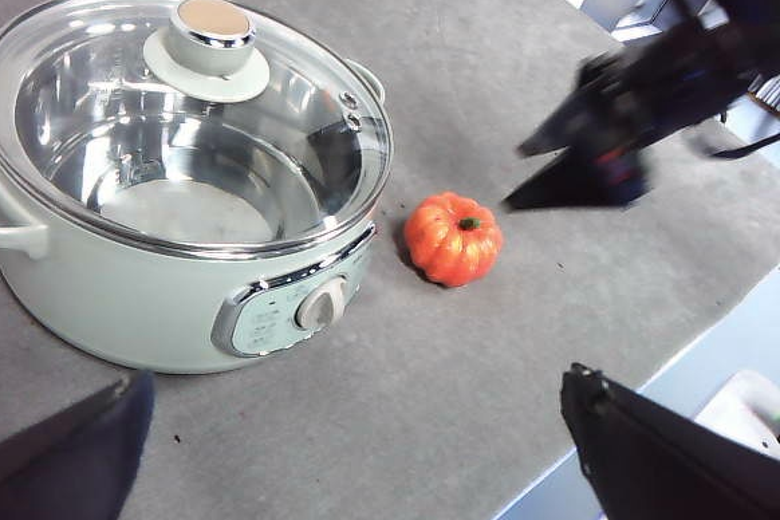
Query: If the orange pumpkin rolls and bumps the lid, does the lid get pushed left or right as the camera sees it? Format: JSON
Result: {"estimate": "left"}
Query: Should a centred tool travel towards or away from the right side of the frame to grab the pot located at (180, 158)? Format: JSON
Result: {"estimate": "away from"}
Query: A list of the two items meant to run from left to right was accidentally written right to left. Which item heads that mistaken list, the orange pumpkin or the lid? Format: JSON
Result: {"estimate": "the orange pumpkin"}
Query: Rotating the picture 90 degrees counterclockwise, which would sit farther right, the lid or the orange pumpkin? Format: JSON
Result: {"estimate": "the orange pumpkin"}
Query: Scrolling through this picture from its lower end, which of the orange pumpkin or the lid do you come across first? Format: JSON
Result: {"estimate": "the orange pumpkin"}
